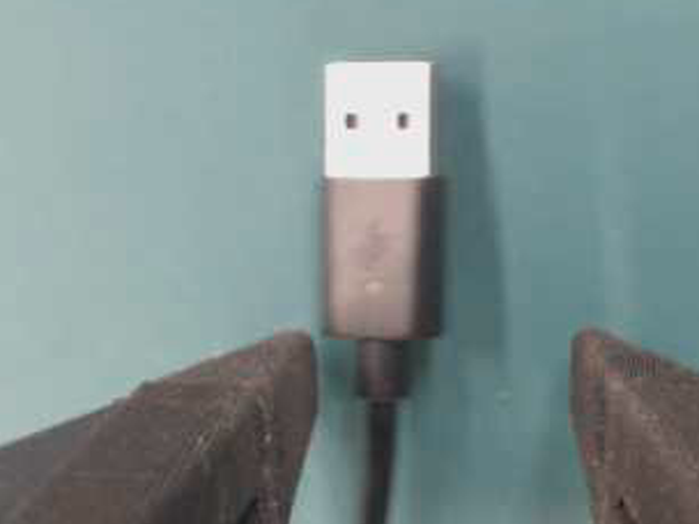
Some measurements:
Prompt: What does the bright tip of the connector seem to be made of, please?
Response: It seems to be metal.

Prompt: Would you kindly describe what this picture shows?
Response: A dark cable with a USB plug lies on a teal surface, between two dark gripper fingers at the lower edges of the photo.

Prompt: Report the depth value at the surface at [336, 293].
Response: 0.155 m.

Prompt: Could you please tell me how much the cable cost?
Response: I'm sorry, but the photo can't show what the cable cost.

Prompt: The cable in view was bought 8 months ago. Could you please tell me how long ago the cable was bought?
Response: 8 months ago.

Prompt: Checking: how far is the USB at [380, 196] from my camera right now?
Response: 0.153 m.

